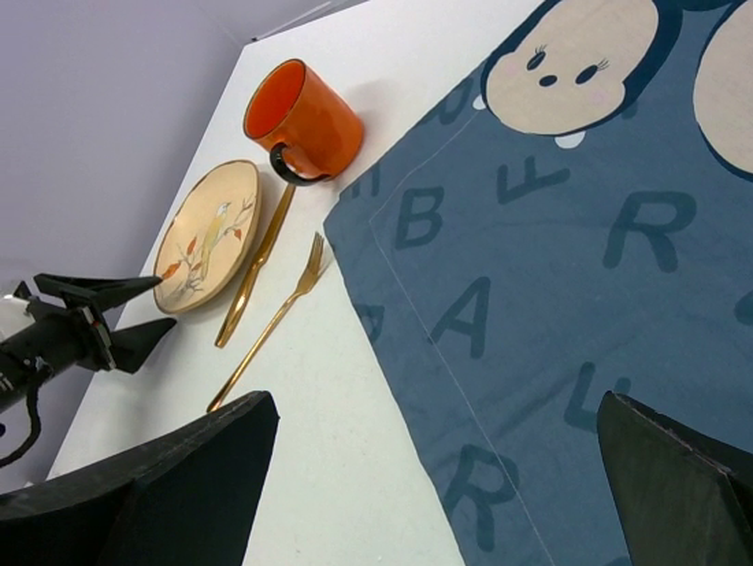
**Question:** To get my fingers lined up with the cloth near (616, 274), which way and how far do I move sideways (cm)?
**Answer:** 11.1cm right

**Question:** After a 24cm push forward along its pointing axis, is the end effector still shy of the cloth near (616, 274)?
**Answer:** No

